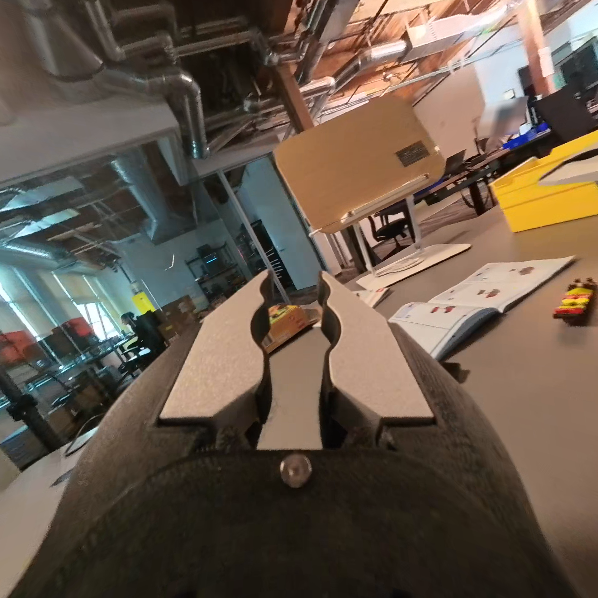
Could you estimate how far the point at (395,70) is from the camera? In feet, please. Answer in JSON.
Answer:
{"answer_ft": 15.1}
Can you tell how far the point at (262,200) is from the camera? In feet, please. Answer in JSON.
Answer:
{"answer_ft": 15.6}
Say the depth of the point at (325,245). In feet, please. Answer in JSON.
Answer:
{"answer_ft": 15.1}
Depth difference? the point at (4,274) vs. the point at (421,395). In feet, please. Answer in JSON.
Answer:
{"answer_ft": 13.9}
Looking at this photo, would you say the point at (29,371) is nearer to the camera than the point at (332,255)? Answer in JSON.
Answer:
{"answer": true}
